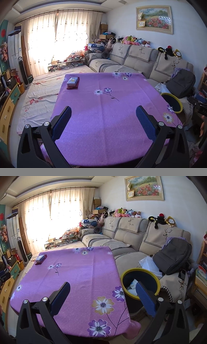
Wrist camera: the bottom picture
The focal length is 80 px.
**Is the spot at x=90, y=242 less than 130 centimetres out from the lens?**
No

**At what distance from the camera does the trash at pixel x=132, y=286 appear? Reply in plain English.**
The depth is 44.3 centimetres.

**Is the spot at x=138, y=247 in excess of 90 centimetres from the lens?**
Yes

**Is the yellow-rimmed bin at pixel x=141, y=271 nearer the camera than the spot at x=41, y=279 is?**
No

**how far away is the spot at x=144, y=267 from the camera in this shot
Reply in plain English.**
Around 64.7 centimetres.

**hey which is further back, the spot at x=79, y=218 or the spot at x=132, y=232
Reply in plain English.**
That would be the spot at x=79, y=218.

**distance camera the spot at x=100, y=277
Reply in plain English.**
The spot at x=100, y=277 sits about 35.9 centimetres away.

